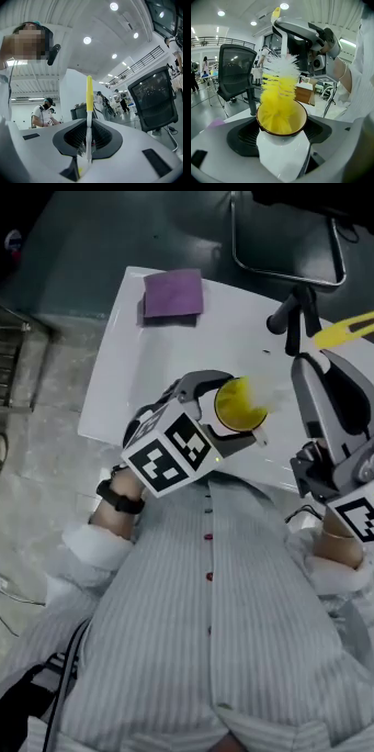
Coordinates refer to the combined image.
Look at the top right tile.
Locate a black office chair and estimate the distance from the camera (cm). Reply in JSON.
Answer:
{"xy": [235, 71], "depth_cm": 47.4}

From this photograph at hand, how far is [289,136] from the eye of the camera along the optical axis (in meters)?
0.049

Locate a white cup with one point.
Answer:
[298, 119]

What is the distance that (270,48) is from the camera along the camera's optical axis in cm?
392.9

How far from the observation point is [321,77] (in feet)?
0.329

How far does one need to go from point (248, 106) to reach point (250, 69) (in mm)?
708

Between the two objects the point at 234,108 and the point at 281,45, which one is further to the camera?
the point at 234,108

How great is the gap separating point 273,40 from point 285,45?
5600 mm

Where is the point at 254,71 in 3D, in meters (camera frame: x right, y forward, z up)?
(-0.979, 1.657, 0.675)

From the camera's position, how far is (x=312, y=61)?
99mm

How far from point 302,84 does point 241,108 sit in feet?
4.773

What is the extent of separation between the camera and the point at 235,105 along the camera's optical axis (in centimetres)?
87.5

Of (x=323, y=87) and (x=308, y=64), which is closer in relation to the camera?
(x=308, y=64)

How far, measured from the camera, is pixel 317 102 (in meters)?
2.048

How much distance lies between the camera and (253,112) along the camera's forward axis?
0.278 metres

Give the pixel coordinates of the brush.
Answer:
(278,95)

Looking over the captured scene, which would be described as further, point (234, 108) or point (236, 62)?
point (234, 108)

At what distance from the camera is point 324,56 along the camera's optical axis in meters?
0.076

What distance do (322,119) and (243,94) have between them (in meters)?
1.658

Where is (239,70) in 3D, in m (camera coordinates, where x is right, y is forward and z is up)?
(-0.526, 0.521, 0.260)
